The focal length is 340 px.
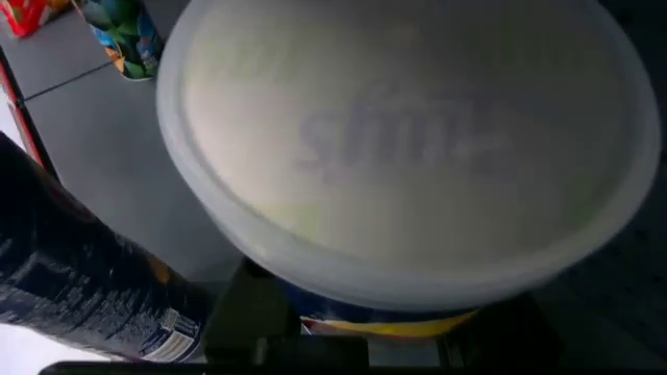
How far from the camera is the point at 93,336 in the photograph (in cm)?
16.6

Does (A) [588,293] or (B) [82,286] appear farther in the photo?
(A) [588,293]

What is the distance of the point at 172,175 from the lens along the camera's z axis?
13.94 inches

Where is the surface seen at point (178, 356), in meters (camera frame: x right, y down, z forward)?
(-0.101, 0.110, 0.224)

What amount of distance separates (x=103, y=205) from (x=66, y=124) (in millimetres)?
148

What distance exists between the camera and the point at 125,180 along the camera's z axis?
0.353 metres

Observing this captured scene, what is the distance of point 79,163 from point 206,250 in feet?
0.638

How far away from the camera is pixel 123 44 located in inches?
15.58

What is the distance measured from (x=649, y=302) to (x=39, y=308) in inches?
13.42

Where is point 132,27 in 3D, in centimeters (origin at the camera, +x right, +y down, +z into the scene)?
(-22.6, -18.1, 38.7)

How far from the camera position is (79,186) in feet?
1.153

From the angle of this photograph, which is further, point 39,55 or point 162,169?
point 39,55

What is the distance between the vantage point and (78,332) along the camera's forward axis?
0.524 ft

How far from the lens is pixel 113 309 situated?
16.5 centimetres

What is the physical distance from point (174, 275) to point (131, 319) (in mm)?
44

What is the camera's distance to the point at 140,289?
0.180 metres

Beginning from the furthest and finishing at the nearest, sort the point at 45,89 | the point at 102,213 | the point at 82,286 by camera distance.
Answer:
1. the point at 45,89
2. the point at 102,213
3. the point at 82,286
